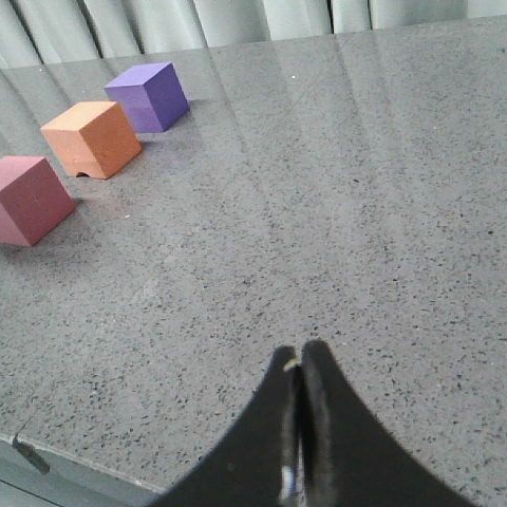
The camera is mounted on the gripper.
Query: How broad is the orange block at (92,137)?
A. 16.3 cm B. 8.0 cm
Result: B.
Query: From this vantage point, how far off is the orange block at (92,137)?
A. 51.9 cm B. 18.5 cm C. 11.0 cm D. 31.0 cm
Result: A.
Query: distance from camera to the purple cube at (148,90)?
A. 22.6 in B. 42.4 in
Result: A.
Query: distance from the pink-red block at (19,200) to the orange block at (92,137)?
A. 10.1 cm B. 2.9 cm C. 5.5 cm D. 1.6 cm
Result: A.
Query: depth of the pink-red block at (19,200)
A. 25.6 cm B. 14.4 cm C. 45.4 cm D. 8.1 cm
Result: C.
